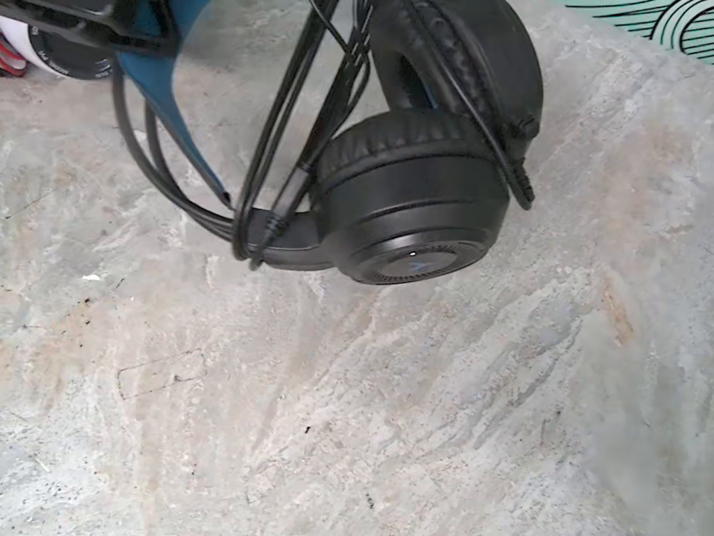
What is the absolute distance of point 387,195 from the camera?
0.655 ft

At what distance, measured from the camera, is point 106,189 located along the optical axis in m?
0.378

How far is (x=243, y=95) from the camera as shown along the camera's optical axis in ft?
1.398

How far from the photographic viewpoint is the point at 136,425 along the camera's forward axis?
0.319m

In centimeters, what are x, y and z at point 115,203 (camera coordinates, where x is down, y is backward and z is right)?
(-4.4, -37.4, -17.8)

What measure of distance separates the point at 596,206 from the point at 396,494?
285 millimetres

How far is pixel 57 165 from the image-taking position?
380 mm

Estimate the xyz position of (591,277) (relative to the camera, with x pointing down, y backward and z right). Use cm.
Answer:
(0.8, -40.5, 19.4)

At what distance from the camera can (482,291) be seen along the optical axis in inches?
15.22

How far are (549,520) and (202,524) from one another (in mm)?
228

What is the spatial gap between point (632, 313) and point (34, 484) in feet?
1.440

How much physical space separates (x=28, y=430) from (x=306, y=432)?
0.567 feet

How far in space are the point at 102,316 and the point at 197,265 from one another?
0.071 m

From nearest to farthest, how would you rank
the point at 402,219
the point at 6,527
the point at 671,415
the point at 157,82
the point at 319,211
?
the point at 402,219
the point at 319,211
the point at 157,82
the point at 6,527
the point at 671,415

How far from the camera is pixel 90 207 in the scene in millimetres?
371

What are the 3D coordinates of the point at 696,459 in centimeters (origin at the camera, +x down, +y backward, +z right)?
(13.3, -35.8, 25.3)

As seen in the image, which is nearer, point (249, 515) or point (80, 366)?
point (249, 515)

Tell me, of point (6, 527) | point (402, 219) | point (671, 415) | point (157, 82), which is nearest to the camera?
point (402, 219)

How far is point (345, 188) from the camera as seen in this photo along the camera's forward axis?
0.207 meters

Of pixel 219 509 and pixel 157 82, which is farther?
pixel 219 509

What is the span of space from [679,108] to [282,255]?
1.482 ft

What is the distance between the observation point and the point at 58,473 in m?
0.304
